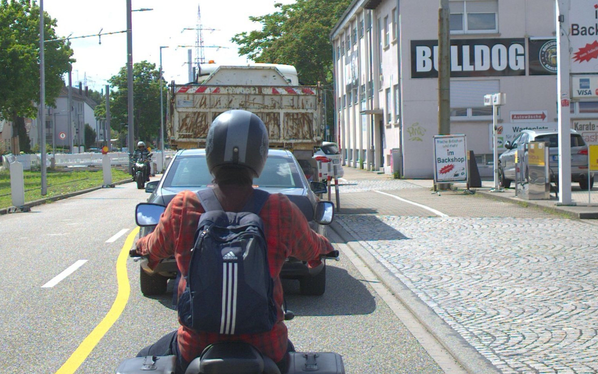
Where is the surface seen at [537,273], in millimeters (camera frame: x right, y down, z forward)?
(2648, 946, 14853)

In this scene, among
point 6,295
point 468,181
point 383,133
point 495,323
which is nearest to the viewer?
point 495,323

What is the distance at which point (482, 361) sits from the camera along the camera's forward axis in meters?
9.31

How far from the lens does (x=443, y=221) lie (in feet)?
77.7

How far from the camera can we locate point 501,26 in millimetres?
49772

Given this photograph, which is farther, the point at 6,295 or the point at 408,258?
the point at 408,258

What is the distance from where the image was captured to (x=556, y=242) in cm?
1827

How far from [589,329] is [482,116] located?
39.7 m

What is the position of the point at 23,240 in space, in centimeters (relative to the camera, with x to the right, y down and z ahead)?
(-431, 83, 2080)

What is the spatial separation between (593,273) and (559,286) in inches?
42.4

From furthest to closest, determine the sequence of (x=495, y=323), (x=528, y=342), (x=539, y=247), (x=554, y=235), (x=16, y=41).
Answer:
(x=16, y=41) > (x=554, y=235) > (x=539, y=247) > (x=495, y=323) > (x=528, y=342)

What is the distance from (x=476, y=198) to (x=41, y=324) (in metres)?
21.1

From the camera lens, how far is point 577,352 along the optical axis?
950cm

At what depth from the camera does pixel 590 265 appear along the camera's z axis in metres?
15.4

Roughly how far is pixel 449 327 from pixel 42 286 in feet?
16.4

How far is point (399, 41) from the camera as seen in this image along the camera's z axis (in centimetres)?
5577

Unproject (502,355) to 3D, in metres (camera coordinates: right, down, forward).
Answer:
(1.46, 1.19, 9.57)

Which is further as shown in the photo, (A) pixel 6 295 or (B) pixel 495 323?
(A) pixel 6 295

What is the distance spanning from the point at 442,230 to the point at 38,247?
6.65 m

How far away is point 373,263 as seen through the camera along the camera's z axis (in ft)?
56.1

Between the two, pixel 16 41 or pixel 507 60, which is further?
pixel 16 41

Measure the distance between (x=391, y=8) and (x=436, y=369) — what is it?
4929 cm

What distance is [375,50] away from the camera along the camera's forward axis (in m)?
66.7
